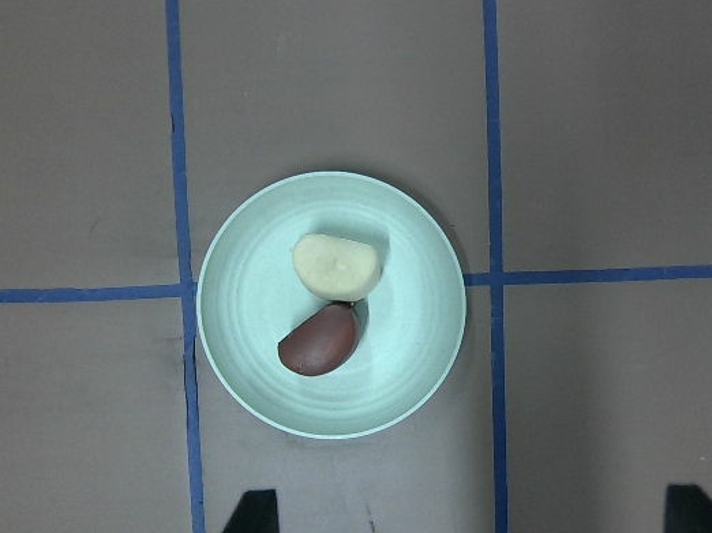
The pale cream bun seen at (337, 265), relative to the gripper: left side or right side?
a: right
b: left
b
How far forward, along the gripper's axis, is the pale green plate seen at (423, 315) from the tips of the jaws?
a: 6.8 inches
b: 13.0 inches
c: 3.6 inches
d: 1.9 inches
b
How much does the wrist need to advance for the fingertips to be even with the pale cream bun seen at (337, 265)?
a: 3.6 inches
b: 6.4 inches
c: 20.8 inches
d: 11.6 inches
d
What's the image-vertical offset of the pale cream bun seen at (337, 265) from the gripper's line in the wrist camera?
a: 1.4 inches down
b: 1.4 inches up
b
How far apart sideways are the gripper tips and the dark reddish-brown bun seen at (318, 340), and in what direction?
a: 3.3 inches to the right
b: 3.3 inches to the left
b
